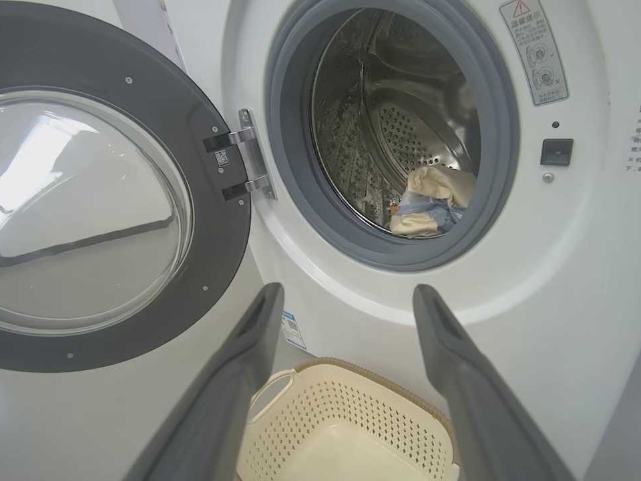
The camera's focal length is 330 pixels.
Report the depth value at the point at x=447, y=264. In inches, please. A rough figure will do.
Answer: The z-distance from the camera to the point at x=447, y=264 is 14 inches.
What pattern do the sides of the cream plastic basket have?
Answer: Rows of small holes
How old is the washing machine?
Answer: The photo can't show how old the washing machine is.
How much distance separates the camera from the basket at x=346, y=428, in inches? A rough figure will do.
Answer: The distance from the camera to the basket at x=346, y=428 is 21 inches.
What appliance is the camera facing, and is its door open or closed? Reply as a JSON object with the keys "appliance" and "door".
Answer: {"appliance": "front-loading washing machine", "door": "open"}
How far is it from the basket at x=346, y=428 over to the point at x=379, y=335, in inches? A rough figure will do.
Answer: The 3D distance between the basket at x=346, y=428 and the point at x=379, y=335 comes to 7 inches.
